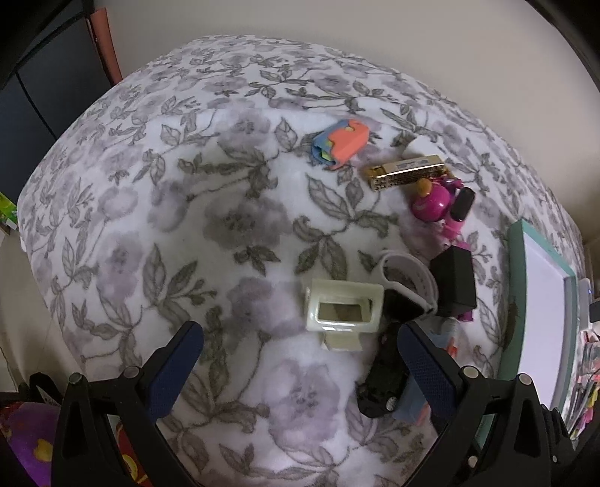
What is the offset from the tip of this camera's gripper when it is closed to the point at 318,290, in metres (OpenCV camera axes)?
(0.013, -0.014, 0.017)

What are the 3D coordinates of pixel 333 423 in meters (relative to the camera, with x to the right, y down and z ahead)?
(0.026, 0.126, 0.140)

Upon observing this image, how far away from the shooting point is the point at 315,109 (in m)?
0.253

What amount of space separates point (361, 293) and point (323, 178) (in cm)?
12.0

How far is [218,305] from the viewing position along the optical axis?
166 millimetres

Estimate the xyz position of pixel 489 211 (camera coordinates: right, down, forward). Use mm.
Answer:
(251, -60, 221)

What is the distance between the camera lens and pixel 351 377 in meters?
0.154

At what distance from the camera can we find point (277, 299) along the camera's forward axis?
0.171m

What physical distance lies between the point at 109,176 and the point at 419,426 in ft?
1.408

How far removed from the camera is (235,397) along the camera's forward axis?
14.3cm

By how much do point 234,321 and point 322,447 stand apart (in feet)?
0.404

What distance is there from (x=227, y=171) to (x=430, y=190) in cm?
19.5

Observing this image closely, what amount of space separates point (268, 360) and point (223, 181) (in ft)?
0.535

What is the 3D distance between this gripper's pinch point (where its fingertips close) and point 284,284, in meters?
0.048

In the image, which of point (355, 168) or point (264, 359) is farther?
point (355, 168)

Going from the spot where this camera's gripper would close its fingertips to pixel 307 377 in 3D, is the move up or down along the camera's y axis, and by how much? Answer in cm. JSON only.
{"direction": "down", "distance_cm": 5.3}

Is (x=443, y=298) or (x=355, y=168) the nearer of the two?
(x=443, y=298)

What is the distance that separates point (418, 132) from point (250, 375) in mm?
345

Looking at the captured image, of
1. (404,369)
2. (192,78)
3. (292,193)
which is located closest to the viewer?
(404,369)

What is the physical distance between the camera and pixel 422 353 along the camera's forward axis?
82mm

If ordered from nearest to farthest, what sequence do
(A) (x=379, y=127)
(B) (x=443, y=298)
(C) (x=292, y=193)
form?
(B) (x=443, y=298) < (C) (x=292, y=193) < (A) (x=379, y=127)

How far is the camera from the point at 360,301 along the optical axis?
164 mm

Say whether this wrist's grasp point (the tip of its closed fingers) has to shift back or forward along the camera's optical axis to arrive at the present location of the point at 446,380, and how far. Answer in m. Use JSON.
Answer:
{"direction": "back", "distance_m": 0.069}

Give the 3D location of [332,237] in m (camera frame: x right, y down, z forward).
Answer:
(0.028, -0.017, 0.191)

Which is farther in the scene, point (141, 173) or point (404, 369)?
point (141, 173)

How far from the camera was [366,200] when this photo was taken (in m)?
0.207

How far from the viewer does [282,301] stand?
0.560ft
